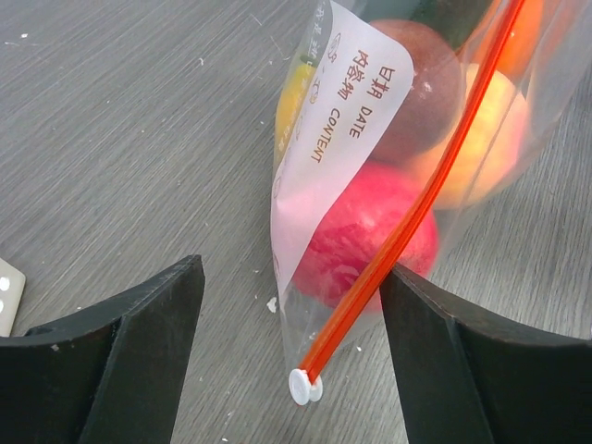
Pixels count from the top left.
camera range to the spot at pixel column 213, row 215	28.2 centimeters
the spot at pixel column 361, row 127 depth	14.4 centimeters
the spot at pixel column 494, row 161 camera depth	17.6 centimeters
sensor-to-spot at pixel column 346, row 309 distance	14.0 centimeters
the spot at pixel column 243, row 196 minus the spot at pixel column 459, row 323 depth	21.0 centimeters
